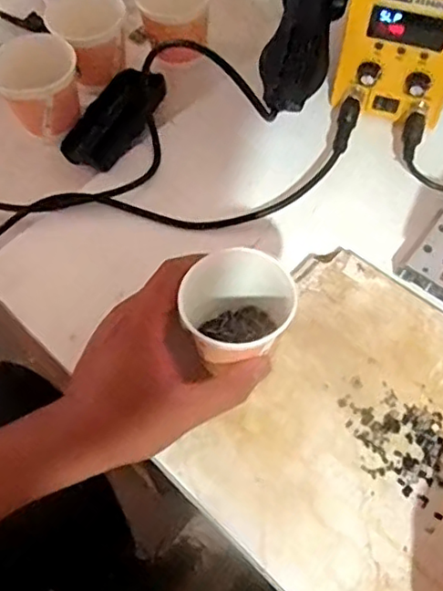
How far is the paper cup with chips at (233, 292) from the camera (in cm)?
40.5
